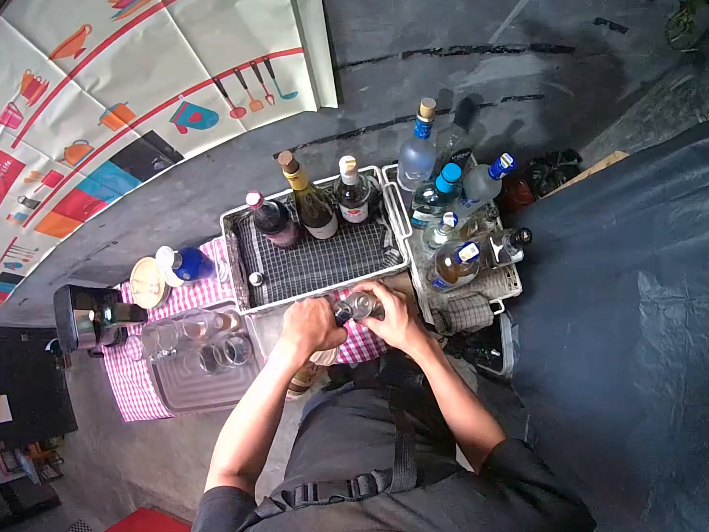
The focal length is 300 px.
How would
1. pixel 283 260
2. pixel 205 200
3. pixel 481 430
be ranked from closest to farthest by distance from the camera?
pixel 481 430 → pixel 205 200 → pixel 283 260

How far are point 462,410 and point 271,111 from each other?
0.566 metres

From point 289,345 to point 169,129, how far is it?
0.382m

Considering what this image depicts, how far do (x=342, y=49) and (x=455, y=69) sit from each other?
20.9 centimetres

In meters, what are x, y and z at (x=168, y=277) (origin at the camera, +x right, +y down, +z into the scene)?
(-0.546, 0.032, 0.744)

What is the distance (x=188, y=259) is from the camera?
60.1cm

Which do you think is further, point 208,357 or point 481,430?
point 208,357

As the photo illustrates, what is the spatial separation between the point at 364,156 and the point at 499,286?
46.5cm

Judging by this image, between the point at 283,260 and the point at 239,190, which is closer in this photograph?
the point at 239,190

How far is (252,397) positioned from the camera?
0.384 metres

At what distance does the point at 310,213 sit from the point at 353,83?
0.304 m

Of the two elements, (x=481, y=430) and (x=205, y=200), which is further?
(x=205, y=200)

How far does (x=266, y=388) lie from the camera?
1.262ft

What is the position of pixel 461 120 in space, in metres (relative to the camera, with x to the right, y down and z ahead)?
(0.206, -0.285, 0.499)

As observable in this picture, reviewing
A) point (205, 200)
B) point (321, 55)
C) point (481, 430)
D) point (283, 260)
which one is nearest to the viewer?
point (321, 55)

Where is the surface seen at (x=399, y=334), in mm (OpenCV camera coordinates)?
(71, 108, 455)

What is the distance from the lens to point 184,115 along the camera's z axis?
0.342 meters

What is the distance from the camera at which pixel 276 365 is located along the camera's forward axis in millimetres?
405

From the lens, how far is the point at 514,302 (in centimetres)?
80.7

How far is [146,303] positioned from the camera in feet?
2.501

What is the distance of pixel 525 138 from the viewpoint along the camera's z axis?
2.412ft

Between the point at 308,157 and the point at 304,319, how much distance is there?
0.354m

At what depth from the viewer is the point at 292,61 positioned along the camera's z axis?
31.3 centimetres
